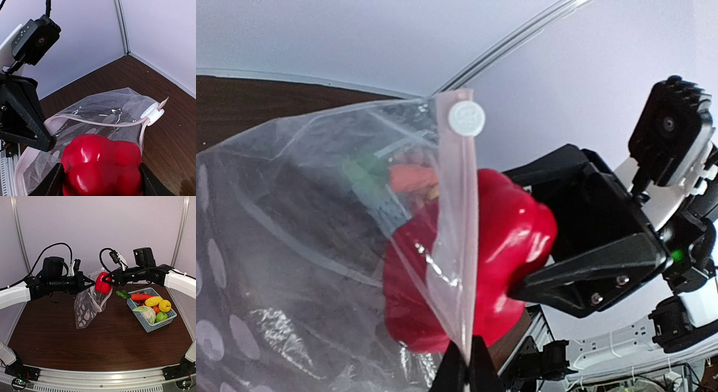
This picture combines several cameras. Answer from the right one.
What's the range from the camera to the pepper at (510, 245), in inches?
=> roughly 4.1 inches
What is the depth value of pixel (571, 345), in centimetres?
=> roughly 48.9 centimetres
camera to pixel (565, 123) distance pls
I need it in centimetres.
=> roughly 65.0 centimetres
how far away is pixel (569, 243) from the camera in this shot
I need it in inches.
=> roughly 6.8 inches
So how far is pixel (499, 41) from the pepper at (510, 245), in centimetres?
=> roughly 74.4 centimetres
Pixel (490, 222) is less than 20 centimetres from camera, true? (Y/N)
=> Y
